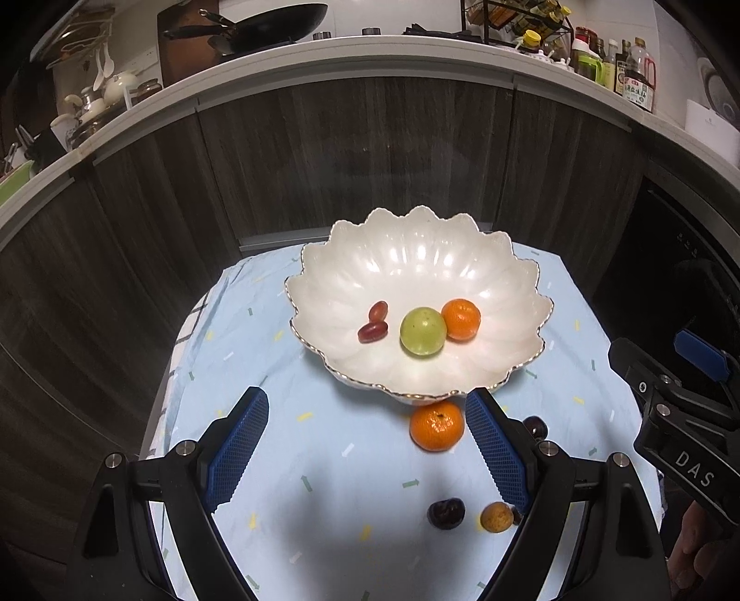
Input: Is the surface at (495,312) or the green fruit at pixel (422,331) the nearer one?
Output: the green fruit at pixel (422,331)
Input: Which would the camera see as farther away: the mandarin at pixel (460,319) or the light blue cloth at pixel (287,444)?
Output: The mandarin is further away.
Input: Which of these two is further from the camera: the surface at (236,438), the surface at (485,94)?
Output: Looks like the surface at (485,94).
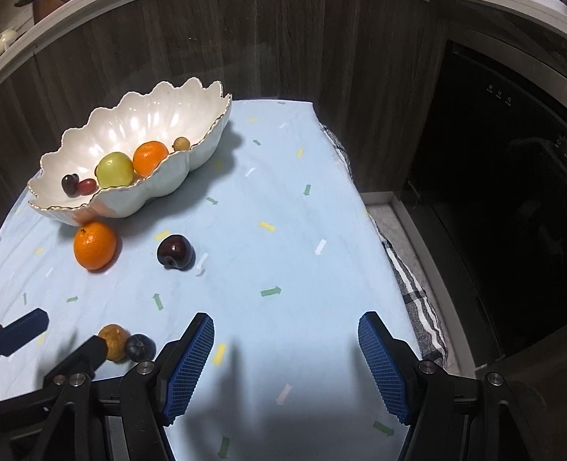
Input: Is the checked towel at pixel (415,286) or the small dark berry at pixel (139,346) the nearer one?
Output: the small dark berry
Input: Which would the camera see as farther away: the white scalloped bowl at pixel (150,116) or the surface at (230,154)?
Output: The white scalloped bowl at pixel (150,116) is further away.
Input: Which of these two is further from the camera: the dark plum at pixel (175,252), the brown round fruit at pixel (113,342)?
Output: Looks like the dark plum.
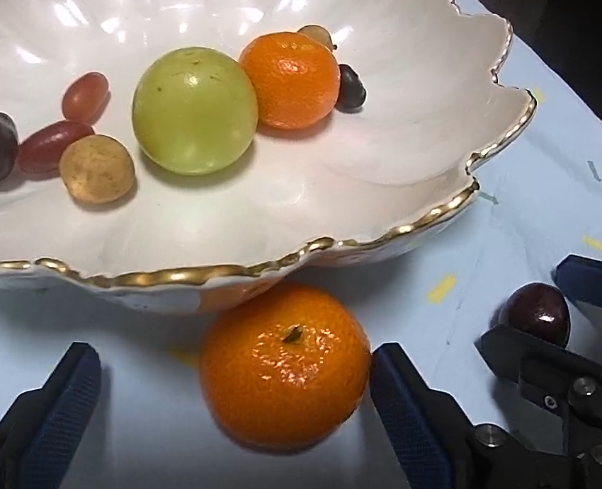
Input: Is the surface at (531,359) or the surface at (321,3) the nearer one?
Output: the surface at (531,359)
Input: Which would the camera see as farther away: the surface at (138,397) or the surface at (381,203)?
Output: The surface at (381,203) is further away.
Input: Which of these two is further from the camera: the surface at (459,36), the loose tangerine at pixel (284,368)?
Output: Looks like the surface at (459,36).
